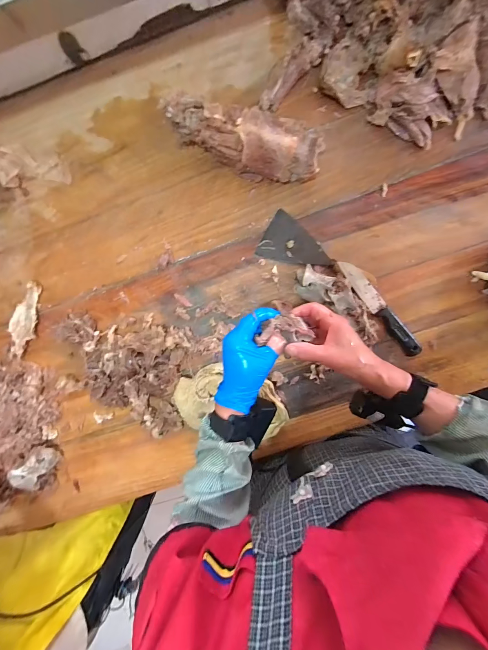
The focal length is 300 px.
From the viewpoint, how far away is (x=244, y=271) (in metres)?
0.549

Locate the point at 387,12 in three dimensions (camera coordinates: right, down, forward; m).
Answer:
(0.222, -0.482, 0.465)

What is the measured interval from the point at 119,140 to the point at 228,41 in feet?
0.854

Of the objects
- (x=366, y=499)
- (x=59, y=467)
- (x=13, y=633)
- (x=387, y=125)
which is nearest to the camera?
(x=366, y=499)

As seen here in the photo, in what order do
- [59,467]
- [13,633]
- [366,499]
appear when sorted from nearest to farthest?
[366,499]
[13,633]
[59,467]

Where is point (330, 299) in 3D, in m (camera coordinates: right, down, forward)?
(0.147, -0.044, 0.510)

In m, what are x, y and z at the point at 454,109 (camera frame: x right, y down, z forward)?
(0.347, -0.356, 0.498)

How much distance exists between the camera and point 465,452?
1.138 ft

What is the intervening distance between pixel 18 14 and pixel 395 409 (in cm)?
67.8

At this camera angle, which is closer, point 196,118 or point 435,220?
point 196,118

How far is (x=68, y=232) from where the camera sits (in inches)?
22.07

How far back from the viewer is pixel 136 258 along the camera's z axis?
55.7 centimetres

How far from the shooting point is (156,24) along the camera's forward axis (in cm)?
55.1

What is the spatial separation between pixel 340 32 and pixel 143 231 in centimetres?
46.9

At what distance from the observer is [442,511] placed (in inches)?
8.59

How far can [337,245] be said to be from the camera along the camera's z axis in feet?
1.782

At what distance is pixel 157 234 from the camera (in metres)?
0.555

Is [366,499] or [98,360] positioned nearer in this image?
[366,499]

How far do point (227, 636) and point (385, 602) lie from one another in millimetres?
112

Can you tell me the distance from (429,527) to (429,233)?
0.482 metres

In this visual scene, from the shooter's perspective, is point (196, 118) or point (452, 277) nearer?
point (196, 118)

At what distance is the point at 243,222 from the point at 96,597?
694 mm

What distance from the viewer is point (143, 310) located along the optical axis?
1.836 ft
